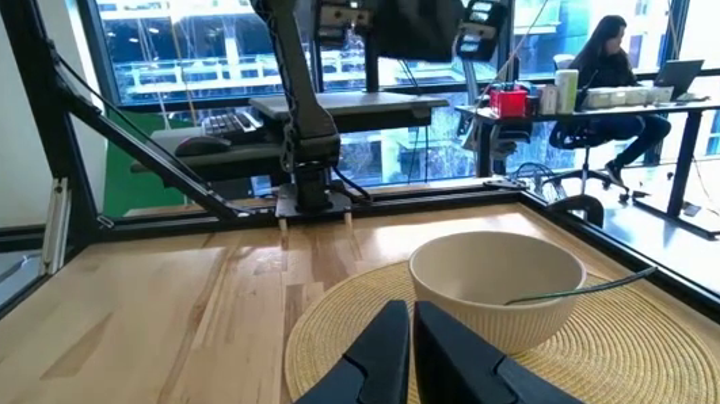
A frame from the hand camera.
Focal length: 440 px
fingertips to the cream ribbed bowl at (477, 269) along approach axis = 29.7 cm.
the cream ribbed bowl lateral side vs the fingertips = Right.
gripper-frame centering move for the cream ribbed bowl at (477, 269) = 9.2 cm right, 11.9 cm down.
